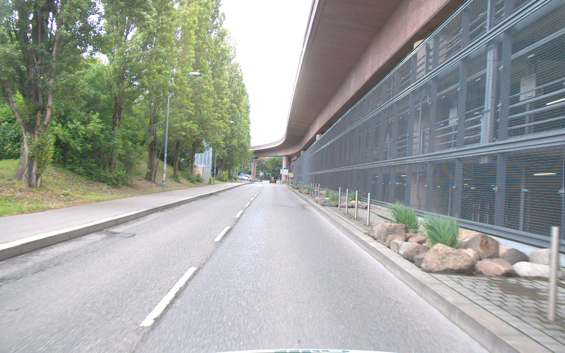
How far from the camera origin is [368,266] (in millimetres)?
8217

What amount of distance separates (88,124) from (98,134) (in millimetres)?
750

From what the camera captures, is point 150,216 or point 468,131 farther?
point 150,216

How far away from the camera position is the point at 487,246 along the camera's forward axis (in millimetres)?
7677

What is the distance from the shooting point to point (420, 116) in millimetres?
16875

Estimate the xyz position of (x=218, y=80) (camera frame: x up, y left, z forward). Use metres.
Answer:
(10.96, 8.41, 58.44)

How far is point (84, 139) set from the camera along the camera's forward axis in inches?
1057

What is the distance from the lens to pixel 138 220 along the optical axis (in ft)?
51.3

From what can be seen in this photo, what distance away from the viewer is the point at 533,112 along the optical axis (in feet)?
31.8

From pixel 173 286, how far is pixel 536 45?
26.6 ft

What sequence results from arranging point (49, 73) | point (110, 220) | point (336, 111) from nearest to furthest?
point (110, 220)
point (49, 73)
point (336, 111)

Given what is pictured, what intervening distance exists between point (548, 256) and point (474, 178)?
15.7 ft

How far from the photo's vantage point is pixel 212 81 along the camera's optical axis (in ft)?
194

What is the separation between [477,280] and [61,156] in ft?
79.4

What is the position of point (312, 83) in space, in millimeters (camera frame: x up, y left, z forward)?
(8510, -2499, 47058)

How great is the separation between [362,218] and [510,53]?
719cm

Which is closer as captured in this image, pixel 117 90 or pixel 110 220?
pixel 110 220

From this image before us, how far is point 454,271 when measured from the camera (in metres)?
6.87

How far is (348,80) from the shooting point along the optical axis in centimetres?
4031

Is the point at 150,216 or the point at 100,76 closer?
the point at 150,216

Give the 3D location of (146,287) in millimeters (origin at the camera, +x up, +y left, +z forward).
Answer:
(-1499, 1934, 6544)

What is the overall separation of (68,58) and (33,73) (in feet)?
4.62

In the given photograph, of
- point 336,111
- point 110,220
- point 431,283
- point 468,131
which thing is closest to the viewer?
point 431,283
